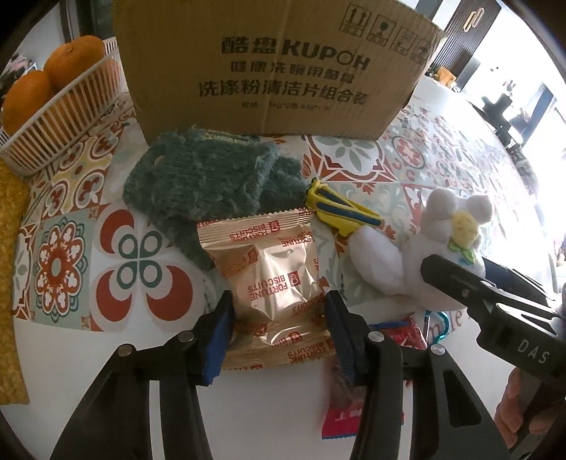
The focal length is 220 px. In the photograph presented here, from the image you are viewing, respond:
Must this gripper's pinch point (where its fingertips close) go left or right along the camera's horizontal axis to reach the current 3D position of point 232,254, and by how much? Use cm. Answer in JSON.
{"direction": "left", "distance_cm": 2.2}

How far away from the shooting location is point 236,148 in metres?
0.128

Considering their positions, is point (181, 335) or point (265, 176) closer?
point (181, 335)

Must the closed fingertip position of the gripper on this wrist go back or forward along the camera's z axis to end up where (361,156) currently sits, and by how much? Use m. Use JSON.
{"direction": "forward", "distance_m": 0.062}

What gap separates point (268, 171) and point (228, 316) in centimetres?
8.4

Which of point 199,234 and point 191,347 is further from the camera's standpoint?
point 199,234

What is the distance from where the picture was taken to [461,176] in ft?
0.769

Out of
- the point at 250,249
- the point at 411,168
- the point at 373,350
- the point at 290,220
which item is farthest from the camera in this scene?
the point at 411,168

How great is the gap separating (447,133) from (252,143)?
0.387 metres

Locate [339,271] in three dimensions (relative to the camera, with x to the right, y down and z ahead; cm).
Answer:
(4.1, 2.1, 14.6)

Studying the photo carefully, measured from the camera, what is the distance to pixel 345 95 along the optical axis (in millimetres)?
142

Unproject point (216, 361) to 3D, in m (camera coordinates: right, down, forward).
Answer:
(-0.024, 0.046, 0.071)

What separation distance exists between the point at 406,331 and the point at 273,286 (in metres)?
0.098

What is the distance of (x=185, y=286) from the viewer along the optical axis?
12.6cm

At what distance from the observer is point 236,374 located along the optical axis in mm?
112

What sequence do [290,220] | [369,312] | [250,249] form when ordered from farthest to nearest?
[369,312] > [290,220] > [250,249]

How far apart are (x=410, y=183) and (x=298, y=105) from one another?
0.140 meters

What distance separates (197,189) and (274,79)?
0.305 ft

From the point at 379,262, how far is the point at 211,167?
120mm

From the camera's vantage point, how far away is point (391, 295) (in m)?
0.141

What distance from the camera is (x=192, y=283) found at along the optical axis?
12.7cm

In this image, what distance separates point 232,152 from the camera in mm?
127

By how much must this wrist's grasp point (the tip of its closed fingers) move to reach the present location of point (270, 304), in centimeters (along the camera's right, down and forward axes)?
(-0.4, -0.7, -3.9)

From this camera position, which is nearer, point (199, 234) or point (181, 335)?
point (181, 335)

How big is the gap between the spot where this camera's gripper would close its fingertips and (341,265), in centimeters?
5.0

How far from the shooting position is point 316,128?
0.582 feet

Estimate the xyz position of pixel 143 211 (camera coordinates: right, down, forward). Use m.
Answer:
(-0.093, -0.020, 0.125)
